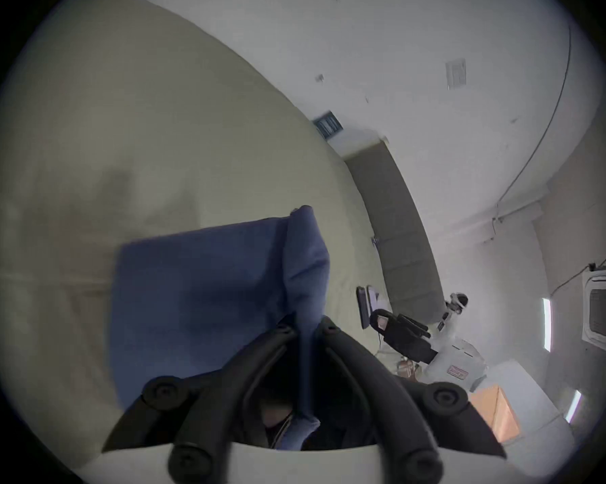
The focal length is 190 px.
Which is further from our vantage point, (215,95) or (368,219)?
(368,219)

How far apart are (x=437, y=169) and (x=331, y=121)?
1318mm

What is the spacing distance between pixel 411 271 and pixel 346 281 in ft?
1.52

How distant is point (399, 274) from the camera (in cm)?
87.3

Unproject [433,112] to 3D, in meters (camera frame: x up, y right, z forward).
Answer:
(0.883, 0.886, 0.909)

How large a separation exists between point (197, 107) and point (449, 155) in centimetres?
197.9

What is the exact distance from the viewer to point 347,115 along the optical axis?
955mm

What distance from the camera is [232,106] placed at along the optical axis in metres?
0.38

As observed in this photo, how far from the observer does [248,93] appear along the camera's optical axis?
1.527ft

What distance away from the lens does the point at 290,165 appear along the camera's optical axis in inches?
20.88

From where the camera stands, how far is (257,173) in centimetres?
38.8

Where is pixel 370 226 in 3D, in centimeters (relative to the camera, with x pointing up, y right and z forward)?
(8.8, 37.3, 102.0)

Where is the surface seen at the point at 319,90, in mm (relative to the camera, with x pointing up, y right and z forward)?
(777, 81, 783)

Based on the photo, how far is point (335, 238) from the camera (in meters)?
0.63

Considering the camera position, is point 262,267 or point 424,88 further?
point 424,88

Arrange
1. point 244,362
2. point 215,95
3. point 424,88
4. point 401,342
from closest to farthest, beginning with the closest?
point 244,362
point 401,342
point 215,95
point 424,88

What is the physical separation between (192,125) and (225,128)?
0.09 meters

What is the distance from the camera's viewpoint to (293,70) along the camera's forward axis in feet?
2.15

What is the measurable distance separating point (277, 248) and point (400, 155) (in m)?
1.64

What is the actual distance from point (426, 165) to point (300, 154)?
152.3cm

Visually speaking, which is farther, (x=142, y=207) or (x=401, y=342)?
(x=401, y=342)

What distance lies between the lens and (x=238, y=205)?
1.033 ft

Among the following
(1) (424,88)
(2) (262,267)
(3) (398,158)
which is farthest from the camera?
(3) (398,158)
